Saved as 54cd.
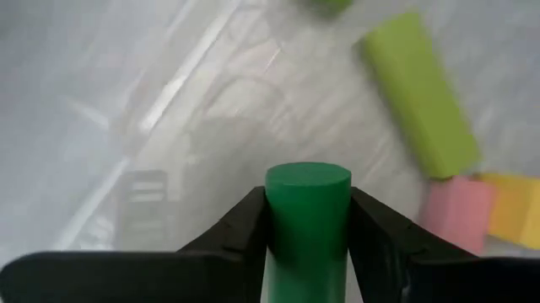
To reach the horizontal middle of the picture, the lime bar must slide left.
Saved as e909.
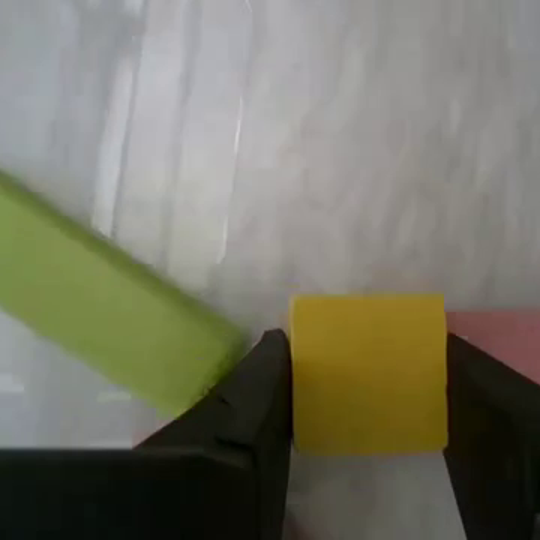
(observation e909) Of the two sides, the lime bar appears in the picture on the left.
